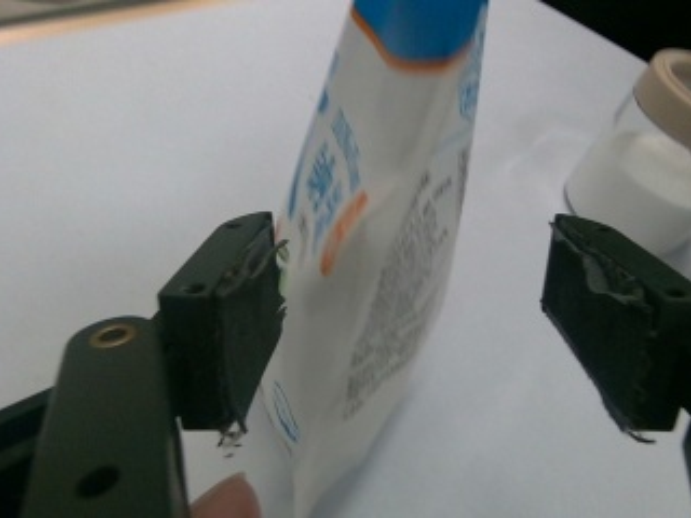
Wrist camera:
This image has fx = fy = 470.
Estimate depth: point x=141, y=72. (Unit: inches) Leave out the unit. -> 12.0
How far apart, point to point, are point x=141, y=72 and point x=52, y=102 in inches? Leave out the unit. -> 2.2
Find the distance between point x=571, y=374 and the camera. (Unit: inches) Leave out the unit. -> 8.5
what depth is the jar @ x=681, y=162 at
(Unit: inches) Leave out the unit. -> 8.8
Point x=158, y=210 further away than the pouch @ x=378, y=236? -> yes
i need the depth for point x=661, y=495
(Unit: inches) Leave out the unit. -> 7.3
What distance separates point x=620, y=154 from the camera in inches? Leave out the unit. -> 9.8
